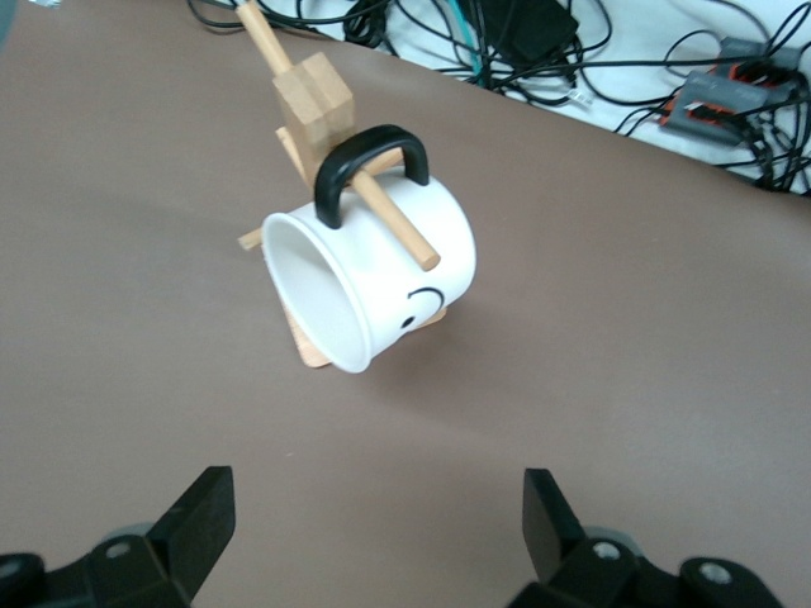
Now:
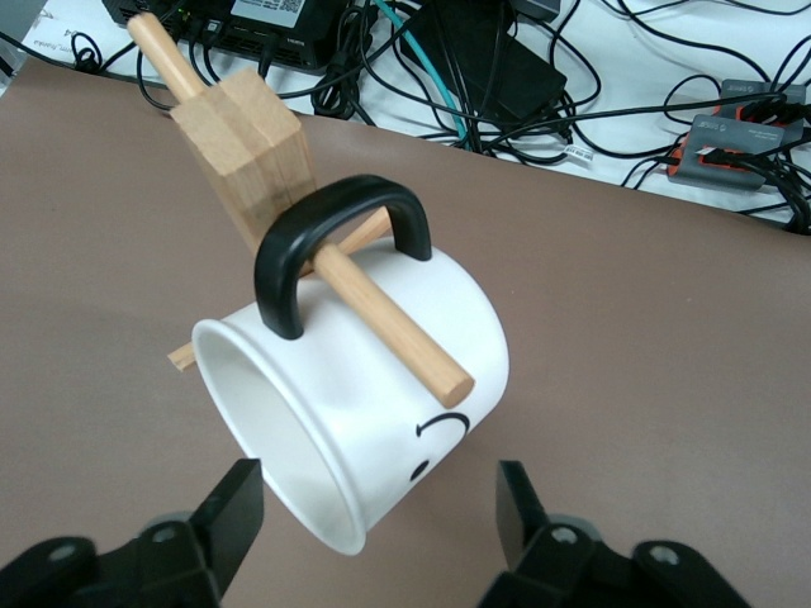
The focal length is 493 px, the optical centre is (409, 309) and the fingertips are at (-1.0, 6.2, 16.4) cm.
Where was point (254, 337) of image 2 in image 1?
[311, 225]
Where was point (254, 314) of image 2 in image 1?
[310, 211]
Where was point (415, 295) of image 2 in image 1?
[415, 208]
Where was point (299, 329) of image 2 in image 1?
[339, 223]
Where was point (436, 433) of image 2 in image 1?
[421, 300]
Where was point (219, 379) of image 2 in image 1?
[277, 254]
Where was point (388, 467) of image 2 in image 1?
[389, 313]
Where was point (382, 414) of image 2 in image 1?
[386, 280]
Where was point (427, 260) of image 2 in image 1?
[426, 185]
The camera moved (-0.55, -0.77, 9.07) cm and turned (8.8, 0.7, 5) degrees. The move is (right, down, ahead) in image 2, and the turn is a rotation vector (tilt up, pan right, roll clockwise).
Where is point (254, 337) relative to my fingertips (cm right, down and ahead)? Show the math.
In image 1: (311, 225)
Lens distortion: small
Without the rotation = (311, 225) rotated by (-8.8, -0.7, -5) degrees = (302, 310)
Parallax in x = 302 - 254 = 48 px
Pixels from centre = 302 - 409 = -107 px
Depth = (focal length · move right - pixels from centre · move ahead) / parallax = (493 · (-0.55) - (-107) · 9.07) / 48 = (-271.15 - (-970.49)) / 48 = 699.34 / 48 = 14.6 cm
Right of the camera = (x - centre x) · depth / focal length = (254 - 409) · 14.6 / 493 = -4.6 cm
Down from the camera = (y - centre y) · depth / focal length = (337 - 309) · 14.6 / 493 = 0.8 cm
From the fingertips = (right, down, depth) - fingertips = (-4.6, 0.8, 14.6) - (-1.0, 6.2, 16.4) = (-3.6, -5.4, -1.8) cm
Would the fingertips close on that exact spot? no
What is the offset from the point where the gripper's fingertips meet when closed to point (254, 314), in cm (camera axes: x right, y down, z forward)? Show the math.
In image 1: (310, 211)
Lens distortion: small
Without the rotation = (310, 211) rotated by (-8.8, -0.7, -5) degrees = (301, 297)
Parallax in x = 301 - 254 = 47 px
Pixels from centre = 301 - 409 = -108 px
Depth = (focal length · move right - pixels from centre · move ahead) / parallax = (493 · (-0.55) - (-108) · 9.07) / 47 = (-271.15 - (-979.56)) / 47 = 708.41 / 47 = 15.1 cm
Right of the camera = (x - centre x) · depth / focal length = (254 - 409) · 15.1 / 493 = -4.7 cm
Down from the camera = (y - centre y) · depth / focal length = (314 - 309) · 15.1 / 493 = 0.2 cm
From the fingertips = (right, down, depth) - fingertips = (-4.7, 0.2, 15.1) - (-1.0, 6.2, 16.4) = (-3.7, -6.0, -1.3) cm
Would the fingertips close on that exact spot? no
